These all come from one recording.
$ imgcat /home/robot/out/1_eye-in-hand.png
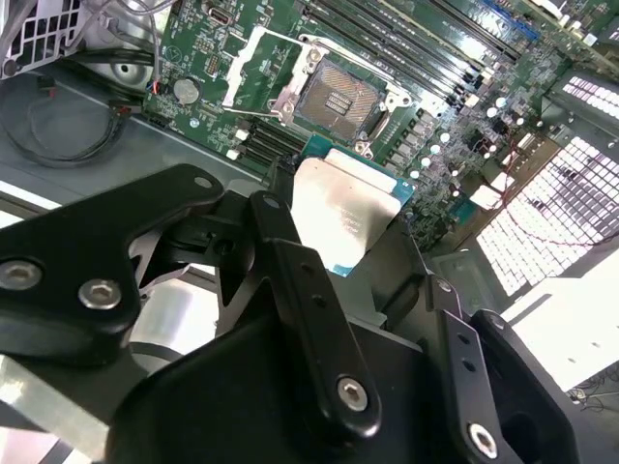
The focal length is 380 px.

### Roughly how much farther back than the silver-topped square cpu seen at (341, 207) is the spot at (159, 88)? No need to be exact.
around 145 millimeters

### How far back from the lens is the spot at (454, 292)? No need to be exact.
around 118 millimeters

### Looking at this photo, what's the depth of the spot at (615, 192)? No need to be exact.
around 243 millimeters

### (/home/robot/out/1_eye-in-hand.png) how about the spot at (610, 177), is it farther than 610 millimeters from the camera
no

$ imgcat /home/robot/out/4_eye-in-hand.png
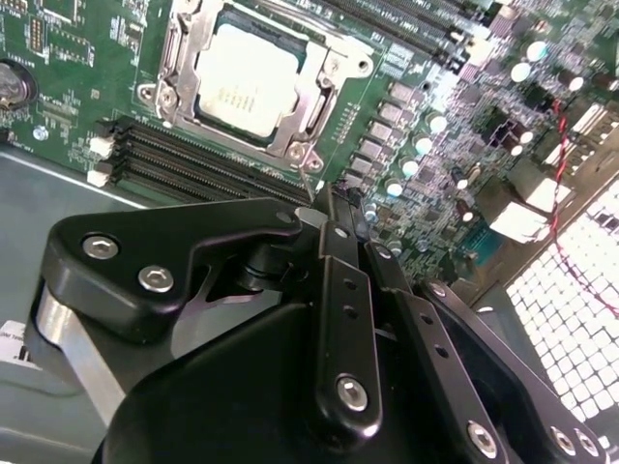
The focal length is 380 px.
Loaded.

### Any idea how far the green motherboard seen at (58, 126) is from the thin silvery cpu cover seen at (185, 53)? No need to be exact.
around 90 millimeters

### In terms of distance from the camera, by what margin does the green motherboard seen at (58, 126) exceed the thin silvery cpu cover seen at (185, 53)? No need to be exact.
around 33 millimeters

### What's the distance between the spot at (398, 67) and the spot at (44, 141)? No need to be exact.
around 197 millimeters

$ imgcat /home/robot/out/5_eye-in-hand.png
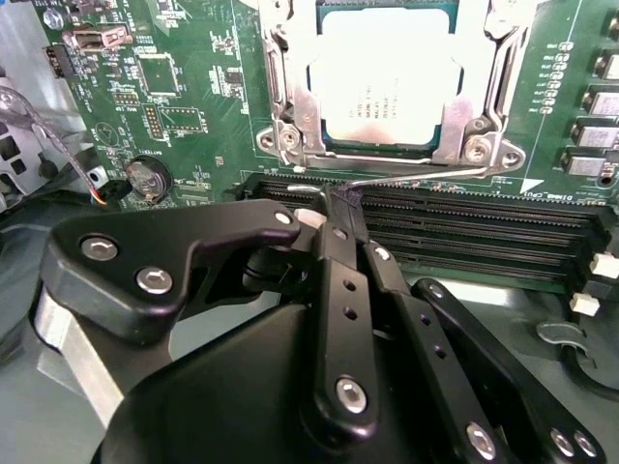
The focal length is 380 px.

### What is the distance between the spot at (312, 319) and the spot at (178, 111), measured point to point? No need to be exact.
around 122 millimeters

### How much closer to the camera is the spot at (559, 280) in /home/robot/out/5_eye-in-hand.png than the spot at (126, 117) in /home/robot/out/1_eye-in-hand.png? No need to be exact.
152 millimeters

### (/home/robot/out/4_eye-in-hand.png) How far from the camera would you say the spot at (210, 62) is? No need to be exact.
around 177 millimeters

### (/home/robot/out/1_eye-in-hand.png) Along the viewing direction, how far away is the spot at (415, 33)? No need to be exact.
around 282 millimeters

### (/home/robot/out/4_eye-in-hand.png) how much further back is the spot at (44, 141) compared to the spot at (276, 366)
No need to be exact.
around 144 millimeters

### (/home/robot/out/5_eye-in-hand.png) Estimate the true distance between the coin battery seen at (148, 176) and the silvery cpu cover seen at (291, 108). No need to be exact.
around 85 millimeters

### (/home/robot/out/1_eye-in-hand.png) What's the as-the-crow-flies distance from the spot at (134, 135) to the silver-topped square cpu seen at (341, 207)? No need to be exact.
around 218 millimeters

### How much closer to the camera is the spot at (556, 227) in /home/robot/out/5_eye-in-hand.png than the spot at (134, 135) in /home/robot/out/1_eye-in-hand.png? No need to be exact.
158 millimeters

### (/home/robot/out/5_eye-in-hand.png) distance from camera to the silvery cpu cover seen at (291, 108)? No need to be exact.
around 145 millimeters

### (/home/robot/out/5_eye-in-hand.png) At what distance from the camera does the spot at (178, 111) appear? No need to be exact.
around 165 millimeters

